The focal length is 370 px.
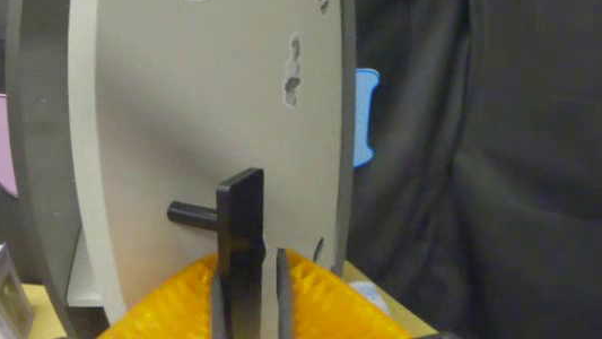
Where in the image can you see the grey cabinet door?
(204, 62)

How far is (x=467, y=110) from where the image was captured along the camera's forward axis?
3.685ft

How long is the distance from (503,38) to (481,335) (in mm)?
1153

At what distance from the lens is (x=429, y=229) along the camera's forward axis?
1264mm

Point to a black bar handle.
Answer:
[238, 243]

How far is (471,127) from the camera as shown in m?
1.118

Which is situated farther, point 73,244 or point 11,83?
point 73,244

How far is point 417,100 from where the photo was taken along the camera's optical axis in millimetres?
1044

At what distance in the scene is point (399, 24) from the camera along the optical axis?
95.8 centimetres

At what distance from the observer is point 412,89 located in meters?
1.036

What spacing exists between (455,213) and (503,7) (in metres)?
0.785

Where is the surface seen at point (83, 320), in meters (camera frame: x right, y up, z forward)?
(-0.260, -0.234, 0.374)

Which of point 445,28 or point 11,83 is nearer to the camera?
point 11,83

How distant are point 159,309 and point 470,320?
139.2 cm

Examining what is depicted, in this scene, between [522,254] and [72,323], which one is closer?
[72,323]

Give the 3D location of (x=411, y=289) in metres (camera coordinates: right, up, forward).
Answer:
(0.436, -0.550, 1.345)

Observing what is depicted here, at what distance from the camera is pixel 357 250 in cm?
114.4

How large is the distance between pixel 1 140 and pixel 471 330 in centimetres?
158.5

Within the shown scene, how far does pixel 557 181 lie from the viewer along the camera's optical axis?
34.30 inches
